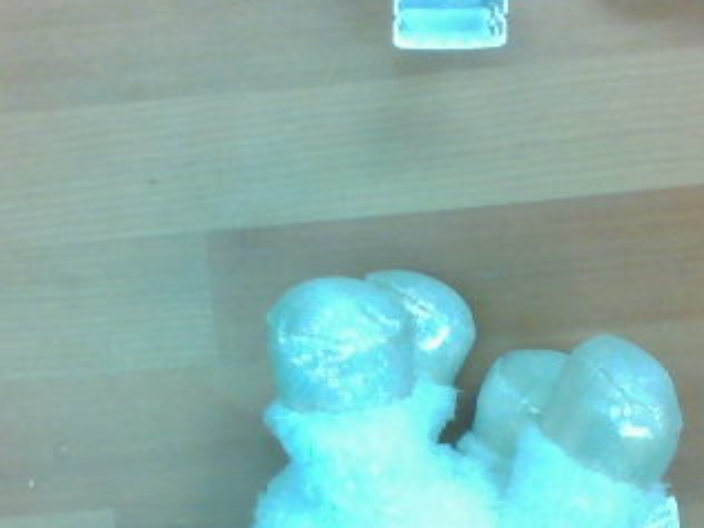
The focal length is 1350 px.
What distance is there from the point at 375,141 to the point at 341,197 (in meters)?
0.021

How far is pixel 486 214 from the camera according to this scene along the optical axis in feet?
1.426

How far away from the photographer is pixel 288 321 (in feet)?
1.229

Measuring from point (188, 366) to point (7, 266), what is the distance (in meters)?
0.066

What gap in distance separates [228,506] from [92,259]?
0.091m

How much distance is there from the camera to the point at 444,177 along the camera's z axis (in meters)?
0.435

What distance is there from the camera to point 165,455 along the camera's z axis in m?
0.430

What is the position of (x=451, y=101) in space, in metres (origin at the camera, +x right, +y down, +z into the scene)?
(0.032, -0.052, 0.437)

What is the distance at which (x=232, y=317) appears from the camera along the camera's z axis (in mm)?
432

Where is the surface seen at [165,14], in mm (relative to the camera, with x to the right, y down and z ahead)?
(-60, -80, 438)

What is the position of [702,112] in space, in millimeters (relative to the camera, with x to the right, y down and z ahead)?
(111, -48, 437)

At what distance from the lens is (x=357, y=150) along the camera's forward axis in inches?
17.15

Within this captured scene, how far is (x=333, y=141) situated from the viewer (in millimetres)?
436

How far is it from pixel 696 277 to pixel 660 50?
7.3 cm

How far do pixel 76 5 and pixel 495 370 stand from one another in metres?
0.177

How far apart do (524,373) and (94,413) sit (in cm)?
13.8

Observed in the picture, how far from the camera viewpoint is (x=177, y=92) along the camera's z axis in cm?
43.6

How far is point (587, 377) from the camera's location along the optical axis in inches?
14.67
